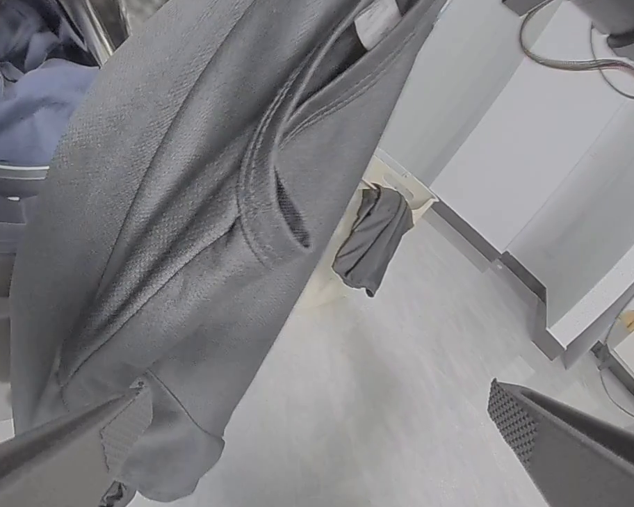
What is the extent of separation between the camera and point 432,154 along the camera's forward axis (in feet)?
7.342

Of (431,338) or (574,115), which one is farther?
(574,115)

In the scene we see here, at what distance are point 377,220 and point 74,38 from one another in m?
0.561

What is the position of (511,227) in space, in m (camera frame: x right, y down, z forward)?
(1.324, -0.156, 2.276)

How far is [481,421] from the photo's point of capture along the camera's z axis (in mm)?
895

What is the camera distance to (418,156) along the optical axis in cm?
219.3

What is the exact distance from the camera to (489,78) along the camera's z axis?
6.334 feet

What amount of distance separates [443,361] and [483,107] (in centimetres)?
180.1

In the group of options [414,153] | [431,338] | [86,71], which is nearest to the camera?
[86,71]

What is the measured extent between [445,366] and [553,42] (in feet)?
7.231

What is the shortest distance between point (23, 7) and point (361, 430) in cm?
83.8

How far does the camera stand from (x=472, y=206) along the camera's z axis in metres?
2.367

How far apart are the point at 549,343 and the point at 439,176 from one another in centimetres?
132.0

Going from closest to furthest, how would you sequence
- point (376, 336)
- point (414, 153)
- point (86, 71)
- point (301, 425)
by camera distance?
1. point (86, 71)
2. point (301, 425)
3. point (376, 336)
4. point (414, 153)

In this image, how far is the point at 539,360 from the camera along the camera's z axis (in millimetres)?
1505

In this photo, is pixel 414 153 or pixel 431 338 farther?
pixel 414 153

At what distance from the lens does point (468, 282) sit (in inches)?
67.86

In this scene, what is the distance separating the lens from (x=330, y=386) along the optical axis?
71.5cm

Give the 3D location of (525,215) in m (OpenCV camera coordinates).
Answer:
(1.398, -0.226, 2.218)

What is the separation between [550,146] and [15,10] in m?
2.597

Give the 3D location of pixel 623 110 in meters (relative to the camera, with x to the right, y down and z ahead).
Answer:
(2.006, -0.868, 1.786)

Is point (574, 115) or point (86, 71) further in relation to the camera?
point (574, 115)

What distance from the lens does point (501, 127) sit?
7.027 ft
